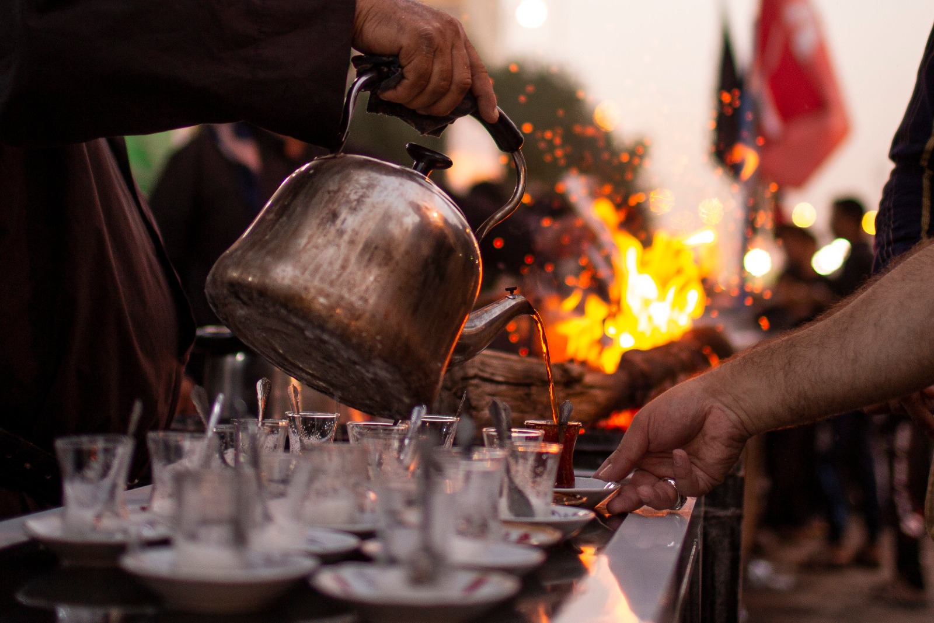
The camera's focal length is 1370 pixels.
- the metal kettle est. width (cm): 24.4
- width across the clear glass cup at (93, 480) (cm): 4.4
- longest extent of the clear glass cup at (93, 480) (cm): 7.0
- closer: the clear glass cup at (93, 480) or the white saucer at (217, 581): white saucer
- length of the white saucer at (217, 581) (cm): 11.6
